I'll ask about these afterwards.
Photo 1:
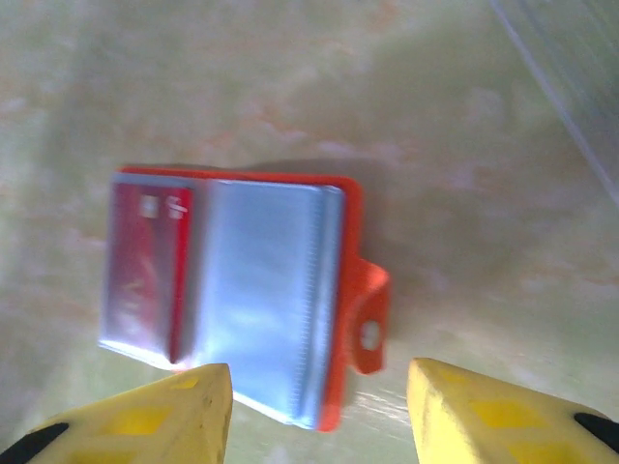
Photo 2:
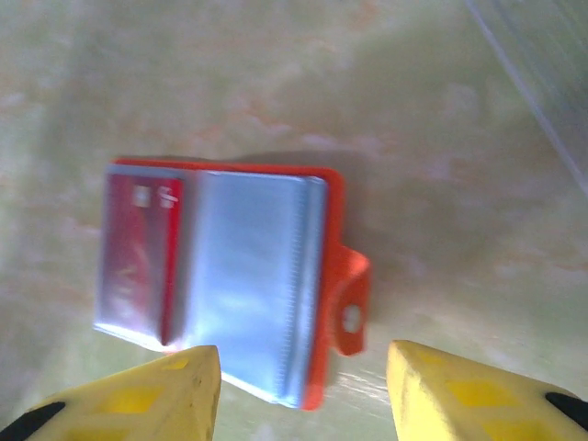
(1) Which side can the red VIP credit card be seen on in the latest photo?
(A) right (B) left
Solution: B
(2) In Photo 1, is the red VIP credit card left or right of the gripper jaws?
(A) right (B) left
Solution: B
